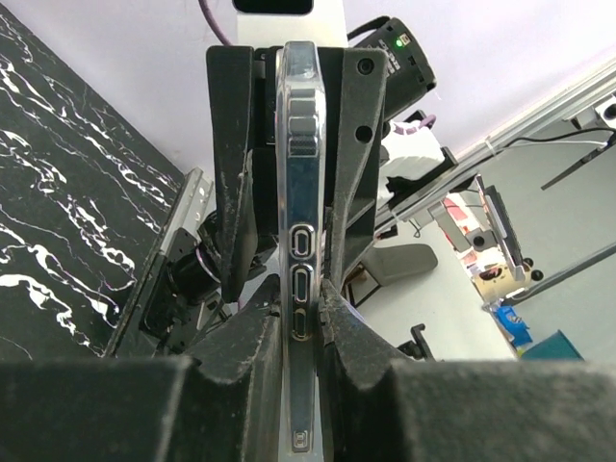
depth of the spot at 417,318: 2.916 meters
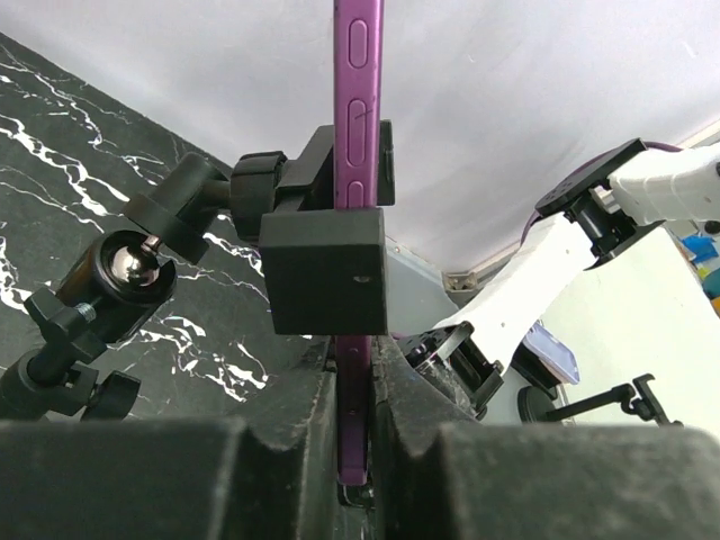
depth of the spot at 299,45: 0.488 meters
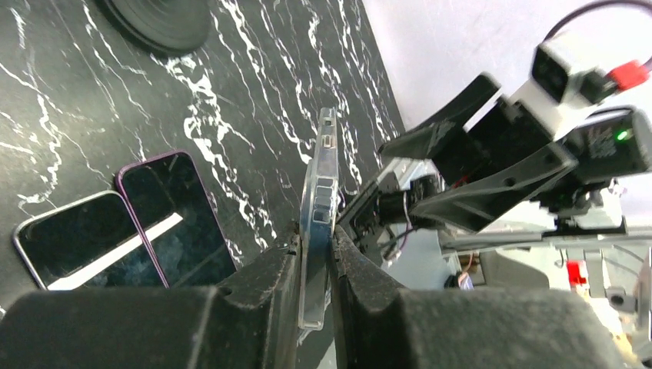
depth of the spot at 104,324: 0.031 meters
